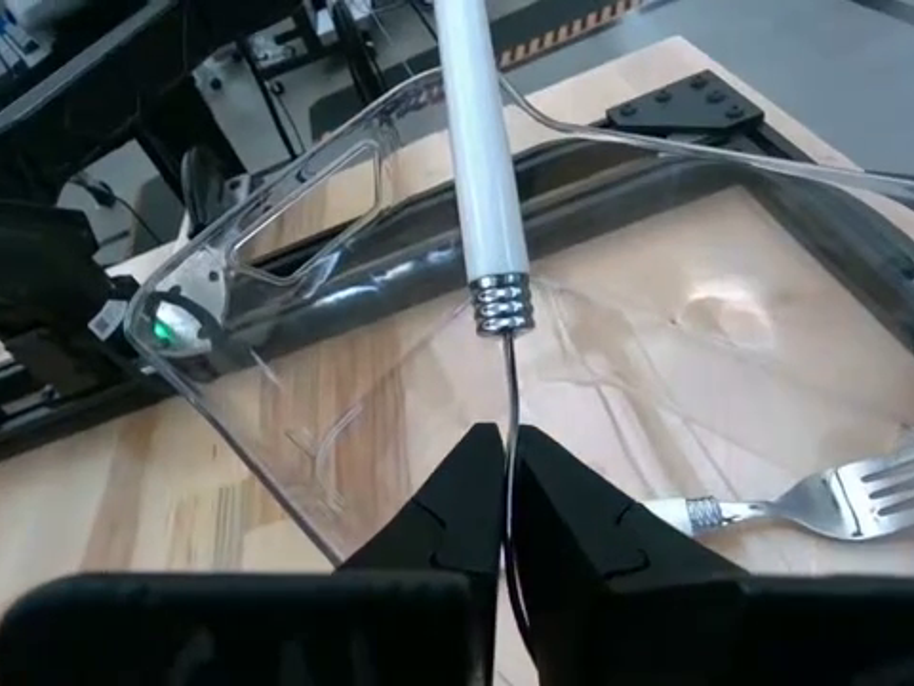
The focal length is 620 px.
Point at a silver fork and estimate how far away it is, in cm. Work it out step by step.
Position in the image: (876, 496)
Endpoints: (833, 470), (848, 539)
Size in the image = sqrt((848 - 833)^2 + (539 - 470)^2) = 71 px
Actual size ≈ 2.1 cm
Distance from the camera = focal length * actual size / size in the image = 620 * 2.1 / 71 = 18.3 cm
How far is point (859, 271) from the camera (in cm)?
24.8
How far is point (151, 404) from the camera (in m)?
0.354
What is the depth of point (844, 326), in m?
0.239
